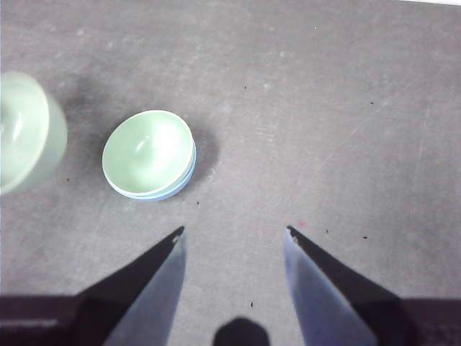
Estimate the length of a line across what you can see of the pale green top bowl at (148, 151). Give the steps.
Actual size ≈ 13.3 cm
Opposite edges: (106, 178), (188, 127)
Size in the image = √((188 - 106)² + (178 - 127)²) = 97 px
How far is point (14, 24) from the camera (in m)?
0.682
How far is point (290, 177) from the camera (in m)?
0.507
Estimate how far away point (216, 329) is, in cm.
41.6
